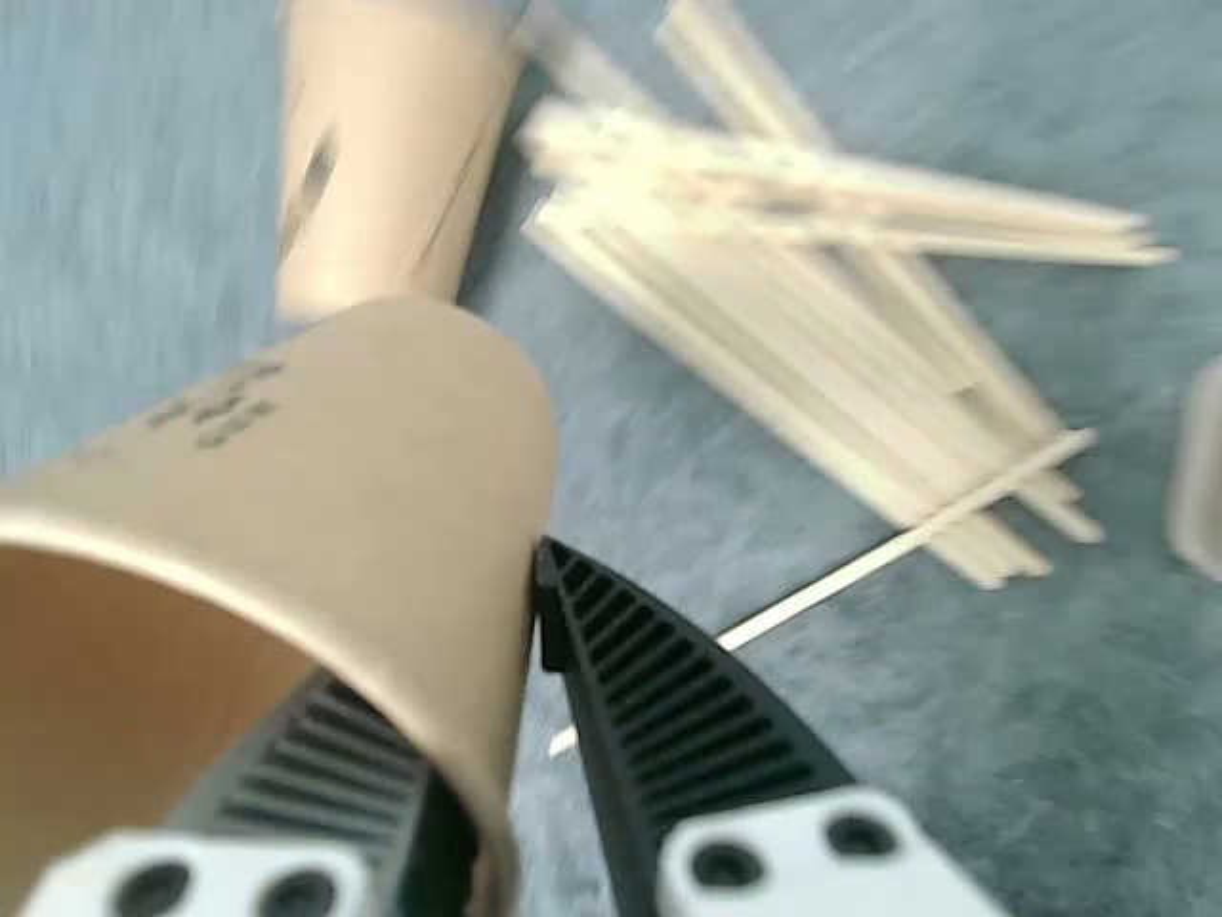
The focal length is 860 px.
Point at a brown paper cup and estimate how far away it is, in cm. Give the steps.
Position in the image: (396, 85)
Endpoints: (284, 156), (490, 160)
Apparent size = √((490 − 284)² + (160 − 156)²) = 206 px
Physical size ≈ 6.2 cm
Distance = focal length × physical size / apparent size = 860 × 6.2 / 206 = 25.9 cm
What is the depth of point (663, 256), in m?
0.291
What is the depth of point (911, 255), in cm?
28.6
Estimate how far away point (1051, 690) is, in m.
0.274
